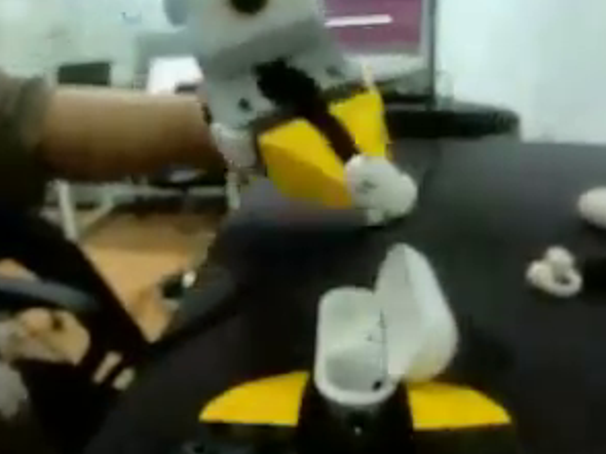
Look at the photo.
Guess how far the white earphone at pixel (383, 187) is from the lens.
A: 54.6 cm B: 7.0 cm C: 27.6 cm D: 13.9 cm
D
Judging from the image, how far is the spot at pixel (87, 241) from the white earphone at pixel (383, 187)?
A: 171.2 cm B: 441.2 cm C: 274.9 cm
C
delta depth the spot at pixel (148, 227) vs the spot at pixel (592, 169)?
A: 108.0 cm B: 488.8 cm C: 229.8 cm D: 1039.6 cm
C
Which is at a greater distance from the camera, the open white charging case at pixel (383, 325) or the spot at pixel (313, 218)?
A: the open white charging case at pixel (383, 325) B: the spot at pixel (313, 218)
B
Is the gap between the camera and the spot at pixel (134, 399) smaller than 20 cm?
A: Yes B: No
A
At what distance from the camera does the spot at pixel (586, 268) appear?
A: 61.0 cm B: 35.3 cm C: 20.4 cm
C
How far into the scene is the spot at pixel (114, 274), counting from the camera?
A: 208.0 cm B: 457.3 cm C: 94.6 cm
A
